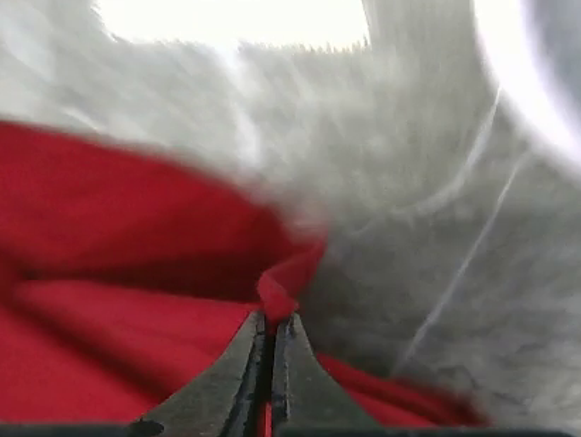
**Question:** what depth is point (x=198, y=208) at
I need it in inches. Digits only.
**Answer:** 11.6

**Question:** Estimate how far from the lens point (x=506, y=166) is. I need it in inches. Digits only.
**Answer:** 9.7

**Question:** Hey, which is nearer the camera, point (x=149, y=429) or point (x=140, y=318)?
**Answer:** point (x=149, y=429)

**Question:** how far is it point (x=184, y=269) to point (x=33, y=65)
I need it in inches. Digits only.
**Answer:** 5.3

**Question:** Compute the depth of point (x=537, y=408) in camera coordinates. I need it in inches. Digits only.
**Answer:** 10.8

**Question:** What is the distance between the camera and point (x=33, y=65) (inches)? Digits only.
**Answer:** 11.8

